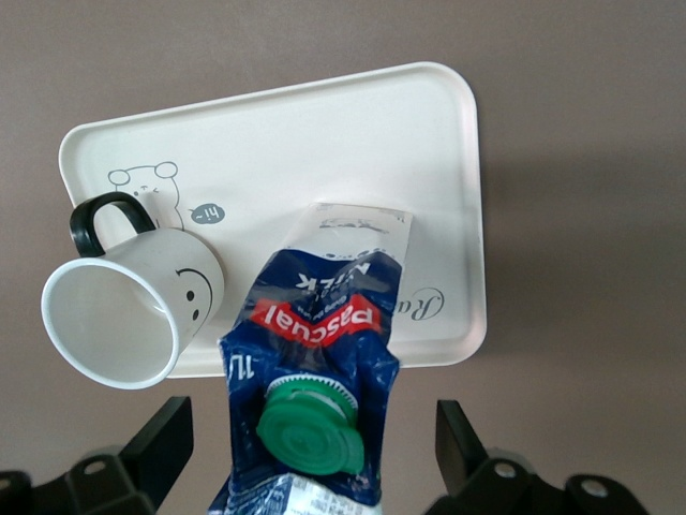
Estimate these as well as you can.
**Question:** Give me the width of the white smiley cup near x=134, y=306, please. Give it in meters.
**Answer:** 0.087 meters.

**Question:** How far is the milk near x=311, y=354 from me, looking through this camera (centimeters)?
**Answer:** 14.0 centimeters.

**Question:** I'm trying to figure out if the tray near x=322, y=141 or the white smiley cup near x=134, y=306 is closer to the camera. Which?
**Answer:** The tray.

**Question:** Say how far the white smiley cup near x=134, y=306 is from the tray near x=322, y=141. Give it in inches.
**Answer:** 8.0 inches.

